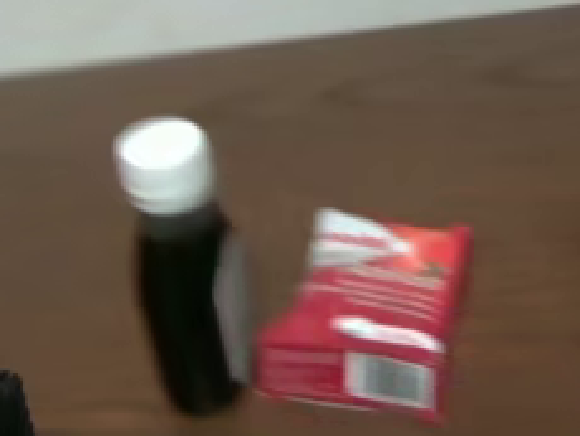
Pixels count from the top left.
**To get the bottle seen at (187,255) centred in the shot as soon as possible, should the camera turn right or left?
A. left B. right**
A. left

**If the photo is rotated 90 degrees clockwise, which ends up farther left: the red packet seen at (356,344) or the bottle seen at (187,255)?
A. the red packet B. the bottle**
A. the red packet

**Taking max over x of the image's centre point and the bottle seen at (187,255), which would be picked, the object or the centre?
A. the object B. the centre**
B. the centre

